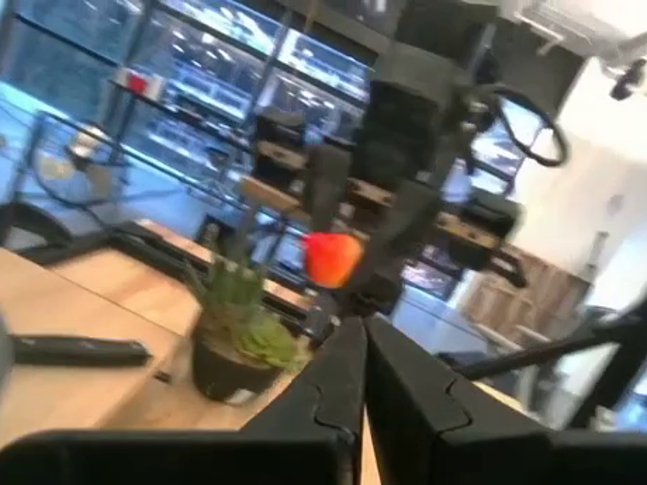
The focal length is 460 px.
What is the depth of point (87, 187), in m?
2.860
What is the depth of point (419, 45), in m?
0.295
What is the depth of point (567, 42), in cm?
388.8
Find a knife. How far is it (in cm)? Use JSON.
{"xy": [38, 349], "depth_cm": 30.1}
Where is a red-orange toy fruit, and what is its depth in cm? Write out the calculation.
Position in the image: (332, 248)
Endpoints: (334, 234), (334, 287)
Apparent span = 287 − 234 = 53 px
Actual span ≈ 2.9 cm
Distance = focal length × actual span ÷ apparent span = 460 × 2.9 ÷ 53 = 25.2 cm
